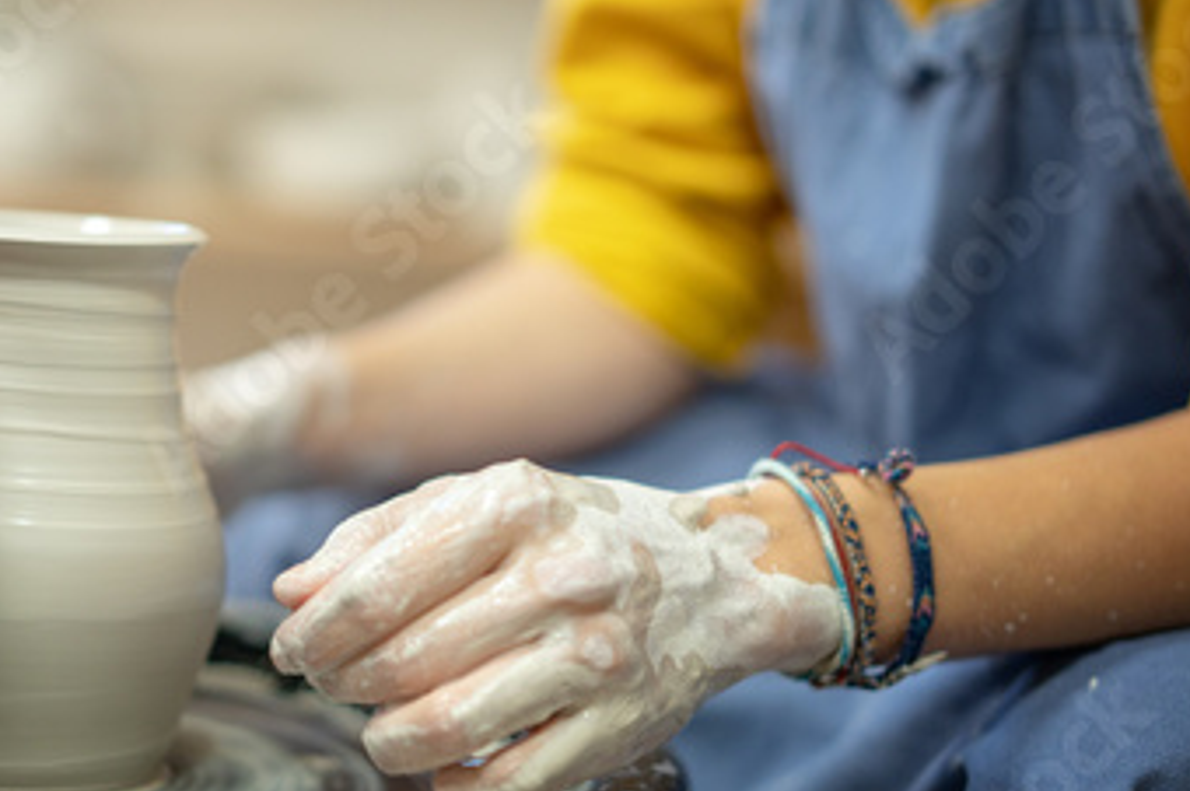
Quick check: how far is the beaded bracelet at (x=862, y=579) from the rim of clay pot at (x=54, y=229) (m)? 0.242 m
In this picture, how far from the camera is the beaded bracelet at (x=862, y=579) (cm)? 68.8 cm
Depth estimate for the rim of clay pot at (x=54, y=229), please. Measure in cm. 73.8 cm
